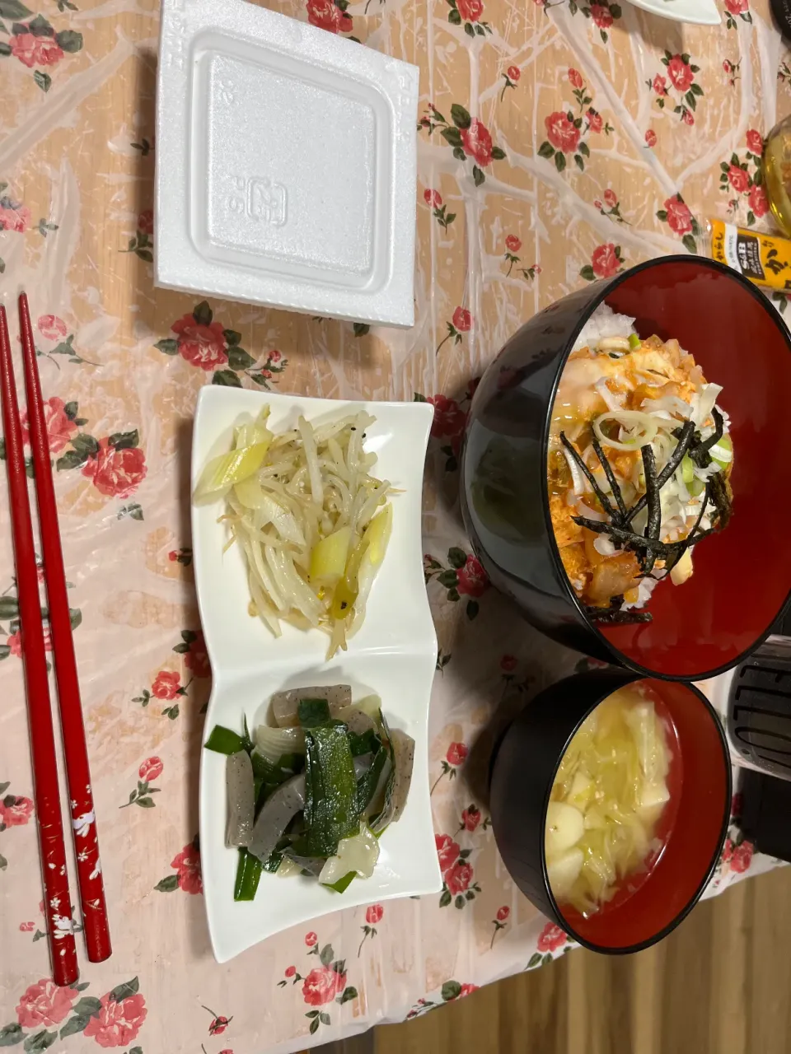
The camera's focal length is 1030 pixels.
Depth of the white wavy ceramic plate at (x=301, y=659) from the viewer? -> 360 mm
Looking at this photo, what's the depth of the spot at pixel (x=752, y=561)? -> 389 mm
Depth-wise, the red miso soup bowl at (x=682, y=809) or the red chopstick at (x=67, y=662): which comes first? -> the red chopstick
